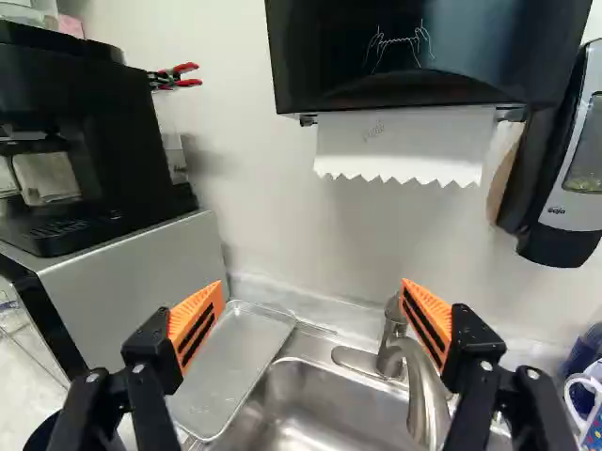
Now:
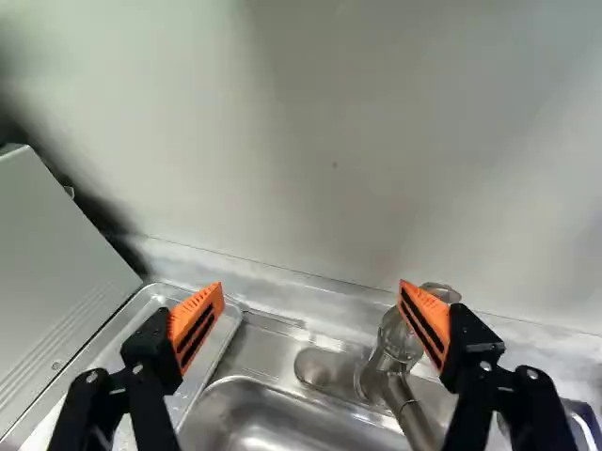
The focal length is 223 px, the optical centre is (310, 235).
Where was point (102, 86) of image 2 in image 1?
[256, 188]
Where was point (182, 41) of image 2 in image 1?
[303, 176]
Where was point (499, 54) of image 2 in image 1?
[423, 189]
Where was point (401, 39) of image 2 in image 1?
[388, 183]
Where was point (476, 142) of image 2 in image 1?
[422, 218]
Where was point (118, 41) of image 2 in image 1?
[273, 173]
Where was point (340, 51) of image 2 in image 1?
[365, 185]
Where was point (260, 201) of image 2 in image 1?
[320, 245]
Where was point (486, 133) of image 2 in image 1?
[425, 215]
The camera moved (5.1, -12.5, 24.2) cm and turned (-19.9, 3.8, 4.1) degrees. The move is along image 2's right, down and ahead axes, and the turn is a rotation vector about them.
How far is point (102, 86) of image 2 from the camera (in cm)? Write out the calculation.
In image 1: (256, 188)
Lens distortion: too large to triangulate
Estimated depth ≈ 25.3 cm
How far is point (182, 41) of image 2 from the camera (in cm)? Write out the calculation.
In image 1: (303, 176)
Lens distortion: small
With the camera's turn undone = (303, 176) rotated by (19.9, -3.8, -4.1) degrees = (277, 81)
Shift in x = 277 − 182 = 95 px
Pixels from centre = 277 − 310 = -33 px
Depth = (focal length × move right − pixels from centre × move ahead) / shift = (223 × 5.1 − (-33) × 24.2) / 95 = (1137.3 − (-798.6)) / 95 = 1935.9 / 95 = 20.4 cm
